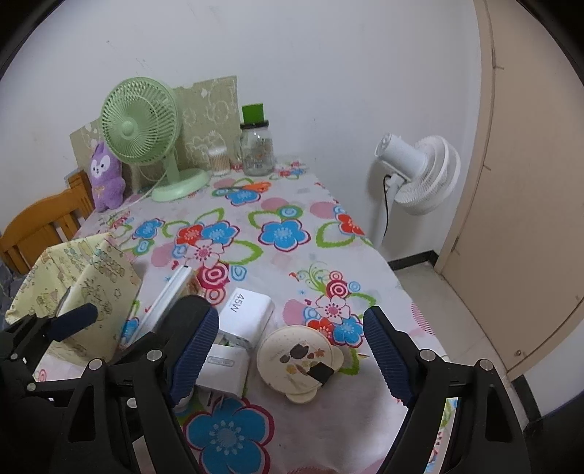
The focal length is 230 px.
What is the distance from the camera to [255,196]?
1.532ft

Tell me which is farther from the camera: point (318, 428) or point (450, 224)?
point (450, 224)

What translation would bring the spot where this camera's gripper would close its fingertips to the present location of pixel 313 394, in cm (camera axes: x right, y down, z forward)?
(1.9, 9.1, 3.8)

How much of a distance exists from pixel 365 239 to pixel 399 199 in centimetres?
42.1

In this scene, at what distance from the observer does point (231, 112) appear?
1.809 feet

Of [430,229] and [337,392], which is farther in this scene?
[430,229]

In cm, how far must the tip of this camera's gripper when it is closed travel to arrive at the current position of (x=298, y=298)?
13.4

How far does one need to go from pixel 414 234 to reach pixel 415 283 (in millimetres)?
308

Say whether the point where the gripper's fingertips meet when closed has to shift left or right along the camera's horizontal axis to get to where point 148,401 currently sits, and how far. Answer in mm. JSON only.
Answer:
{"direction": "left", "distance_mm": 45}

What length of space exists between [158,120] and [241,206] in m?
0.261

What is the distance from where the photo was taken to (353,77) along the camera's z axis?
537 millimetres

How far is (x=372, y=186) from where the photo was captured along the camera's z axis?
2.688 ft

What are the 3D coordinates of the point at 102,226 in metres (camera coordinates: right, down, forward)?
(-0.492, -0.061, 0.436)

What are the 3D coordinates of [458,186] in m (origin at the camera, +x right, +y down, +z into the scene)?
(0.863, -0.327, 0.882)

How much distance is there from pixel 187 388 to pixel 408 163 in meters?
0.717

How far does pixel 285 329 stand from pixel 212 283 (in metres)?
0.124

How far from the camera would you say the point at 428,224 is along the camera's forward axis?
1.043 metres

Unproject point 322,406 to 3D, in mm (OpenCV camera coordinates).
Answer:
(28, 139, 163)

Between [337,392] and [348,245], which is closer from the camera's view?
[337,392]

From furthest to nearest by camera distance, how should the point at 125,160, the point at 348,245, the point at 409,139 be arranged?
the point at 409,139 → the point at 125,160 → the point at 348,245

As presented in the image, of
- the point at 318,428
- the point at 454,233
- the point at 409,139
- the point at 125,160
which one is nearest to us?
the point at 318,428

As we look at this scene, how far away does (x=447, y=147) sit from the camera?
1.615ft

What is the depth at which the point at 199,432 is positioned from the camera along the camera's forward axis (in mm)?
140

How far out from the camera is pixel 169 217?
42.9cm

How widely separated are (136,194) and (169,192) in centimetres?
18.7

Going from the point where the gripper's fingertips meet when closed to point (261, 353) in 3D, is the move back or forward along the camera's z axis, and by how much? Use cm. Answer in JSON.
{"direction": "forward", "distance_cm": 7.2}

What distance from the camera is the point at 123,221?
1.445ft
